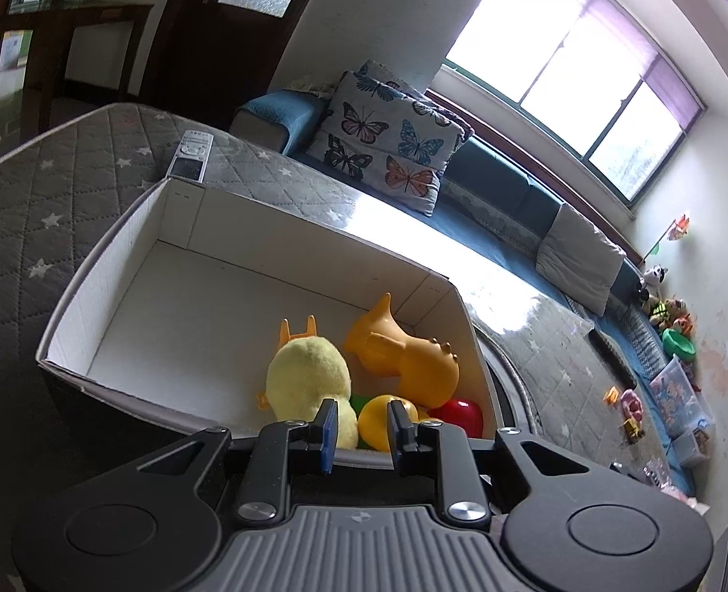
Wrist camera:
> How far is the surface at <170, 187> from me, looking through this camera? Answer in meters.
roughly 0.245 meters
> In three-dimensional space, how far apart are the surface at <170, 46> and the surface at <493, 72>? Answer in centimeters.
roughly 218.1 centimeters
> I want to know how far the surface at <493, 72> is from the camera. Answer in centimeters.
roughly 212.5 centimeters
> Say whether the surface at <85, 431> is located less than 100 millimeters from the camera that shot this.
no
